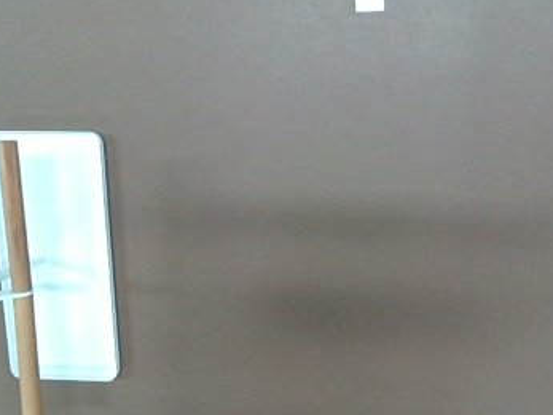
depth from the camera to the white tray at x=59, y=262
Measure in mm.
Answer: Its depth is about 612 millimeters.
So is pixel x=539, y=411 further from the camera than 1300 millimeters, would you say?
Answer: no
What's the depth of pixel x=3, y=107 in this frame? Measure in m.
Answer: I'd say 0.598 meters.
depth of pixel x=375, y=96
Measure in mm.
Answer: Around 539 millimeters.
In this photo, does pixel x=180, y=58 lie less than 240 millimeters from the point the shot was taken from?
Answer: no
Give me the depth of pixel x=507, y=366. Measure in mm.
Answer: It's roughly 565 millimeters from the lens.
